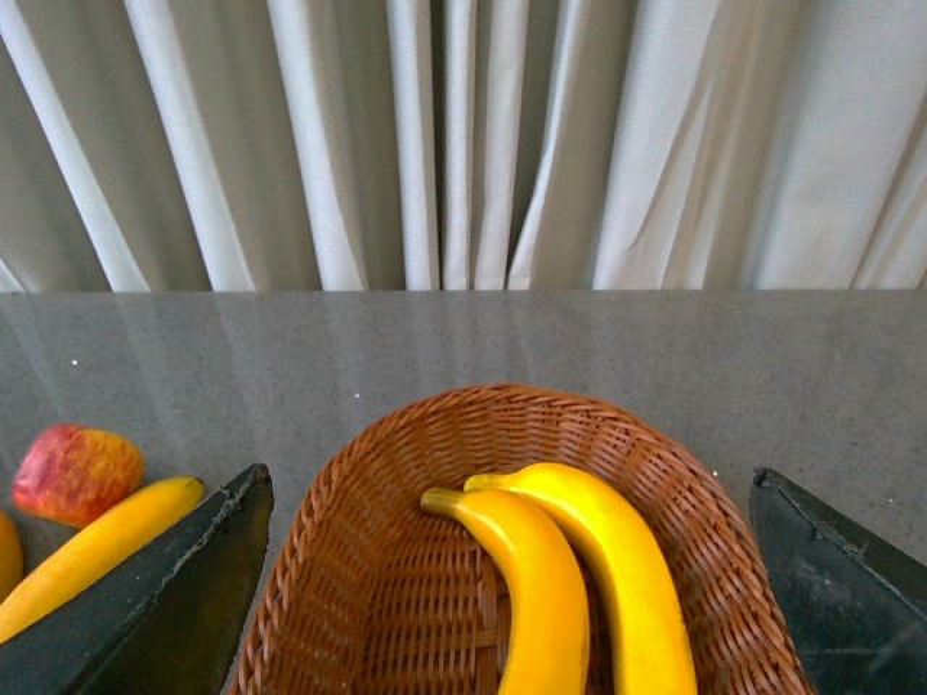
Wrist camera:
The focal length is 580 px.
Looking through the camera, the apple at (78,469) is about 356 mm away.
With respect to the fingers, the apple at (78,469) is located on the left.
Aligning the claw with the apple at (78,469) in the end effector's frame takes 249 mm left and 171 mm down.
